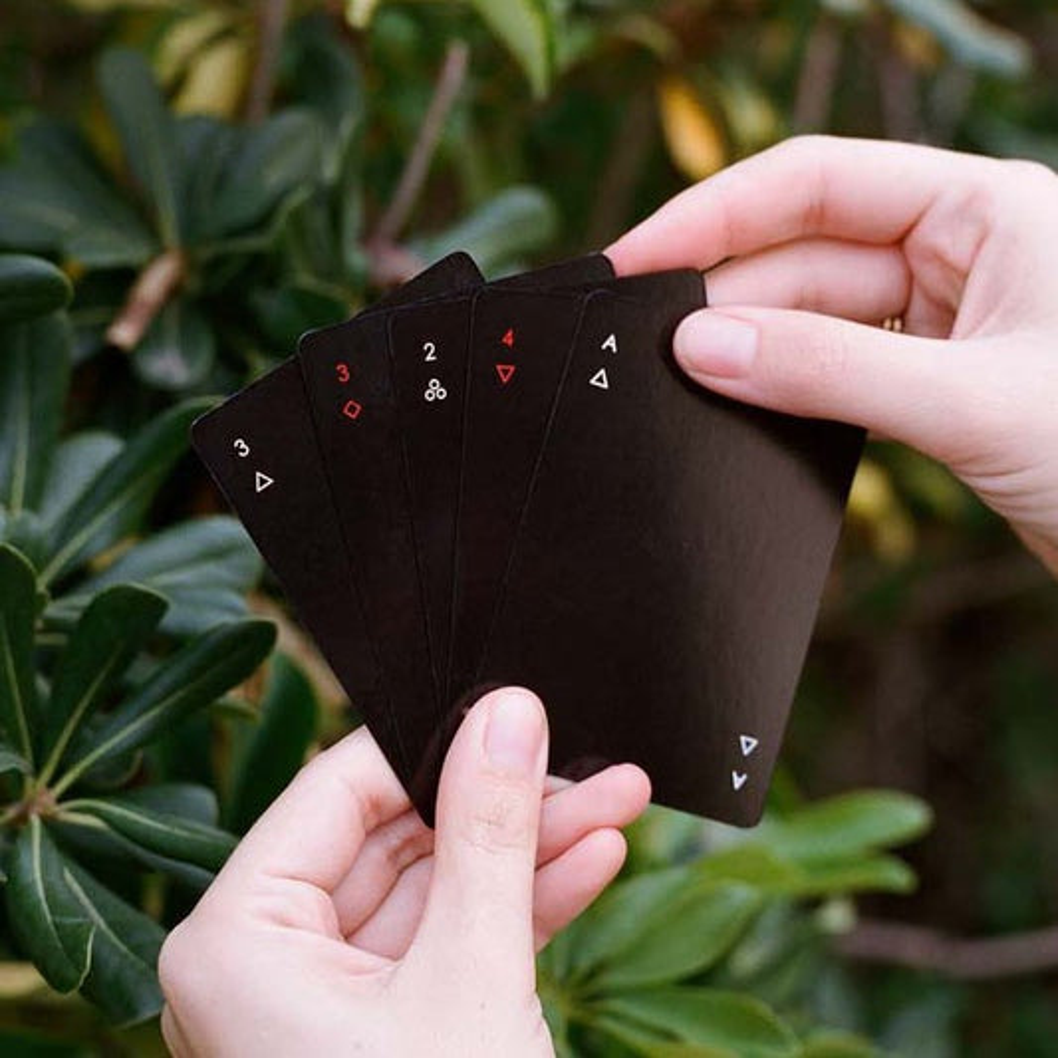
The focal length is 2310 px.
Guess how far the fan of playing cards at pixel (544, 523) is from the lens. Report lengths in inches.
17.6 in
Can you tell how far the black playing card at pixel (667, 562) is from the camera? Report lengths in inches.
18.0 in
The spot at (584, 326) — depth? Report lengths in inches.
17.7 in
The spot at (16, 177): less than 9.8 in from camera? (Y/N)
N
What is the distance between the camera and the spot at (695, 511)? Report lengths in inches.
18.1 in
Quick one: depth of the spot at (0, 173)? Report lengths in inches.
20.5 in
